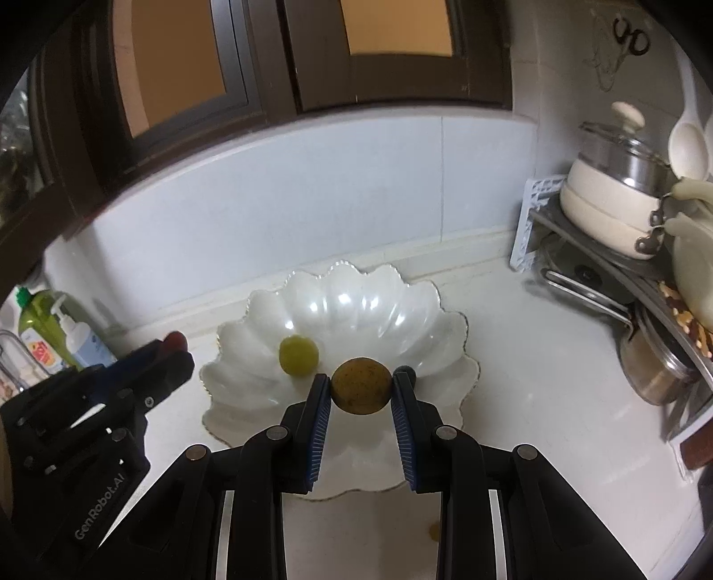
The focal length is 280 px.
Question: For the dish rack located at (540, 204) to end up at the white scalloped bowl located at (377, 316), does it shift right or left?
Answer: left

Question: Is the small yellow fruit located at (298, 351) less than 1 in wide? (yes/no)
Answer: no

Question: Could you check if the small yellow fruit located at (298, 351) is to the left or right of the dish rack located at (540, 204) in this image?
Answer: left

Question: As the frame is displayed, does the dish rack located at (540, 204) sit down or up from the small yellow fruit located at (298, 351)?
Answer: up

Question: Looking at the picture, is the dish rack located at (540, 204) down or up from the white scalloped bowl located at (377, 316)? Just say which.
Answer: up

